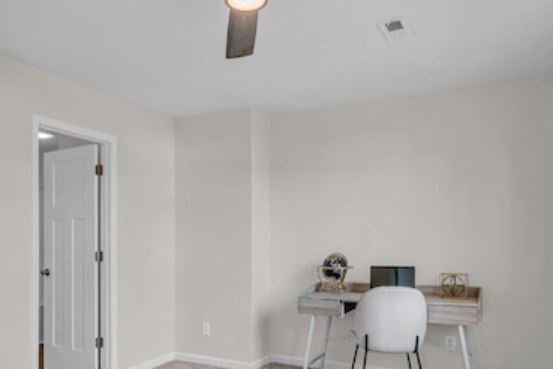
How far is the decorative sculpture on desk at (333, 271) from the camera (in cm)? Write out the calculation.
Edges: (333, 252), (333, 291)
True span ≈ 33.0 cm
Span in pixels = 291 - 252 = 39 px
Focal length ≈ 510 px
Distance from the camera = focal length × true span / span in pixels = 510 × 33.0 / 39 = 431.5 cm
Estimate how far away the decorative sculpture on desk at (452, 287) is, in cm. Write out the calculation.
Edges: (438, 286), (469, 286)
True span ≈ 23.9 cm
Span in pixels = 469 - 438 = 31 px
Distance from the camera = focal length × true span / span in pixels = 510 × 23.9 / 31 = 393.2 cm
